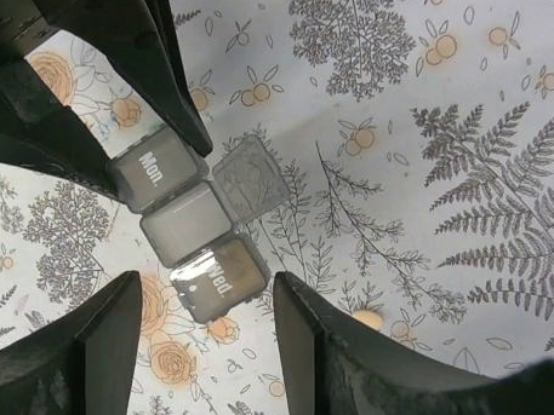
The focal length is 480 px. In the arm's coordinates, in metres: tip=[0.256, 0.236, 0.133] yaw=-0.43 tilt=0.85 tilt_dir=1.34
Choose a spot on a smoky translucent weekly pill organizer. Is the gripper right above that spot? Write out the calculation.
Smoky translucent weekly pill organizer: at (193, 213)
Where the gripper would land: (234, 263)
Error right in the image: about -0.018 m
Error up in the image: about 0.022 m
Image right, in the arm's axes = (cos(yaw), sin(yaw)) = (cos(-0.43), sin(-0.43)) = (0.909, -0.417)
Image up, in the arm's axes = (-sin(yaw), cos(yaw)) = (0.417, 0.909)
Move = error right * image right + error up * image up = -0.018 * (0.909, -0.417) + 0.022 * (0.417, 0.909) = (-0.007, 0.028) m
New position = tip + move = (0.256, 0.236) + (-0.007, 0.028) = (0.249, 0.264) m
Distance to move = sqrt((-0.007)^2 + 0.028^2) = 0.029 m
Lined up (within 0.02 m)? 0.029 >= 0.02, so no
